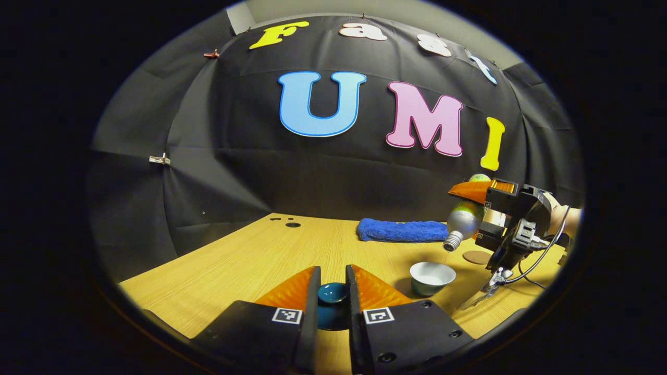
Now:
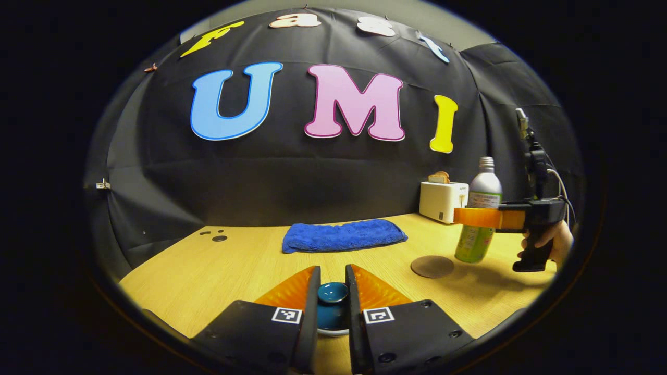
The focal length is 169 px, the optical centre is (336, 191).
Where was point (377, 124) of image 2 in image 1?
[442, 141]
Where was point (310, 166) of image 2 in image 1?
[387, 170]
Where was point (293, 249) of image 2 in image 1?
[369, 238]
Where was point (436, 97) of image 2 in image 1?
[488, 119]
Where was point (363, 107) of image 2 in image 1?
[432, 124]
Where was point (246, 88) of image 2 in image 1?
[335, 94]
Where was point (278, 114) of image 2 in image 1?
[363, 121]
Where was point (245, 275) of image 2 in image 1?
[332, 254]
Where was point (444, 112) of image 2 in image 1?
[493, 133]
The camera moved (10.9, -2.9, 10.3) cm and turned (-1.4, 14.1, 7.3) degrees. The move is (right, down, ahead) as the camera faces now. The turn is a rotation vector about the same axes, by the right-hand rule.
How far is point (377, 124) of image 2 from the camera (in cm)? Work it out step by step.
Match in image 1: (442, 141)
Lens distortion: too large to triangulate
Depth ≈ 56.1 cm
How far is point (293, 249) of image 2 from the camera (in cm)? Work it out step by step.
Match in image 1: (369, 238)
Lens distortion: too large to triangulate
Depth ≈ 41.0 cm
